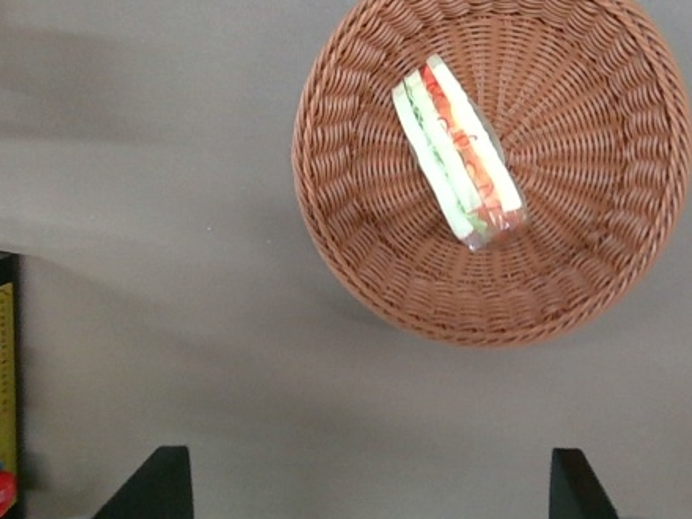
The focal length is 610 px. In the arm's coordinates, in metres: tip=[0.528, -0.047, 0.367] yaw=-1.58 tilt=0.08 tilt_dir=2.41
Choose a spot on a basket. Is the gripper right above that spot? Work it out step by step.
Basket: at (590, 65)
Spot straight below the gripper: (427, 227)
Offset right in the image ~ 0.127 m
Offset up in the image ~ 0.127 m
Image right, in the arm's axes = (cos(yaw), sin(yaw)) = (cos(-1.58), sin(-1.58)) = (-0.009, -1.000)
Image up, in the arm's axes = (-sin(yaw), cos(yaw)) = (1.000, -0.009)
Move = offset right * image right + offset up * image up = 0.127 * (-0.009, -1.000) + 0.127 * (1.000, -0.009) = (0.126, -0.128) m
Target = tip + move = (0.528, -0.047) + (0.126, -0.128) = (0.654, -0.175) m
Length of the move = sqrt(0.126**2 + (-0.128)**2) = 0.180 m
Lined up (within 0.02 m)? 0.180 >= 0.02, so no
